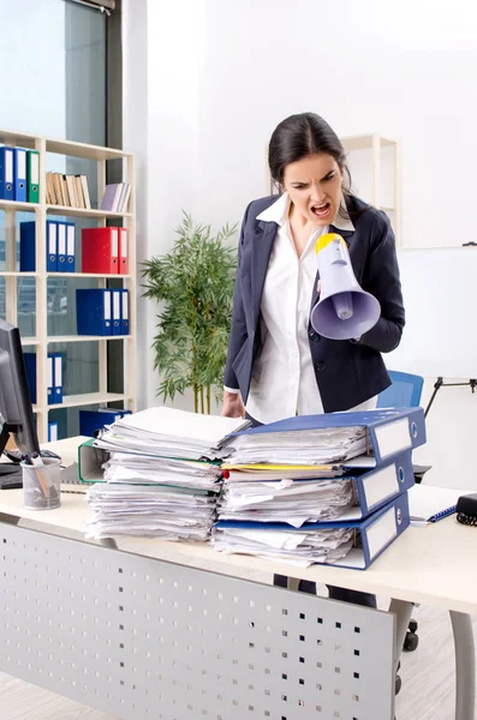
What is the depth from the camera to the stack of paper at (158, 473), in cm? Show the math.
Edges: (94, 440), (233, 440)
Real size parallel to the image plane ≈ 25.4 cm
Size in pixels = 233 - 94 = 139 px
Focal length ≈ 810 px
Distance from the camera = focal length * real size / size in pixels = 810 * 25.4 / 139 = 148.0 cm
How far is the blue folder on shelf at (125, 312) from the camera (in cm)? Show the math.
Edges: (124, 288), (124, 335)
Real size parallel to the image plane ≈ 29.3 cm
Size in pixels = 335 - 288 = 47 px
Distance from the camera = focal length * real size / size in pixels = 810 * 29.3 / 47 = 505.0 cm
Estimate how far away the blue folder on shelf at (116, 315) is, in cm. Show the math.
Edges: (115, 289), (116, 335)
Real size parallel to the image plane ≈ 28.6 cm
Size in pixels = sqrt((116 - 115)^2 + (335 - 289)^2) = 46 px
Distance from the camera = focal length * real size / size in pixels = 810 * 28.6 / 46 = 503.6 cm
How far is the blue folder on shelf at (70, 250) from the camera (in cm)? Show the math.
Edges: (70, 223), (70, 272)
Real size parallel to the image plane ≈ 28.8 cm
Size in pixels = 272 - 223 = 49 px
Distance from the camera = focal length * real size / size in pixels = 810 * 28.8 / 49 = 476.1 cm
